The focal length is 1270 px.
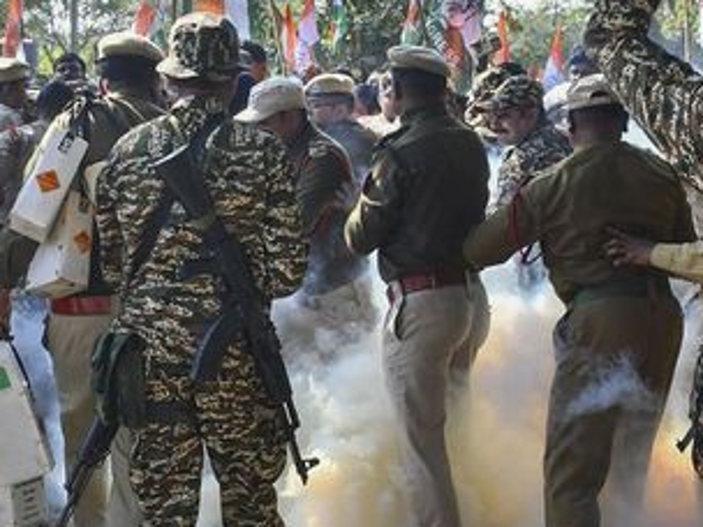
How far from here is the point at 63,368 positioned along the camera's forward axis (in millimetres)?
4980

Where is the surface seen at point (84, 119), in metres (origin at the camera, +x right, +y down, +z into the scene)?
(-0.99, -0.53, 4.67)

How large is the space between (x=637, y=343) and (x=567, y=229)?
485 mm

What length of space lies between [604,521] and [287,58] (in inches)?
506

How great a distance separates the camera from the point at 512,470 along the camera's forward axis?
5.40 metres

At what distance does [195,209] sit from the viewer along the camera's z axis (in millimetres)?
3917

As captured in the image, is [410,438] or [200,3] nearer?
[410,438]

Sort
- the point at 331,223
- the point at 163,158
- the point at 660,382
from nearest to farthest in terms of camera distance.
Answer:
the point at 163,158 → the point at 660,382 → the point at 331,223

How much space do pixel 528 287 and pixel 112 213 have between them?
3098mm

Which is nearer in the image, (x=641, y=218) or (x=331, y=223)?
(x=641, y=218)

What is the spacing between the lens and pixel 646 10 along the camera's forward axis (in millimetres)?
2867

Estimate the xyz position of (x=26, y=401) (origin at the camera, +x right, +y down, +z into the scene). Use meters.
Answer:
(-1.18, 0.50, 4.57)

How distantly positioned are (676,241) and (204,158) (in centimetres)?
181

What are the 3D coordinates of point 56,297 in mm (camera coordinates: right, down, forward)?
(-1139, 129, 4875)

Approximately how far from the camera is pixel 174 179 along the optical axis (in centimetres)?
390

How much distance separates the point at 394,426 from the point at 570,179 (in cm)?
133

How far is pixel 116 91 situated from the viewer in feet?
16.0

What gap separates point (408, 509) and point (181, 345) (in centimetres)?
150

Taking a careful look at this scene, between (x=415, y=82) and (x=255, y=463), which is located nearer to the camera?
(x=255, y=463)

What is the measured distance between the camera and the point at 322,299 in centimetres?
669

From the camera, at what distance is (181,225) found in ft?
12.9

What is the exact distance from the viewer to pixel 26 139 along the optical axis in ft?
21.4

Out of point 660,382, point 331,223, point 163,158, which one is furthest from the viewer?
point 331,223
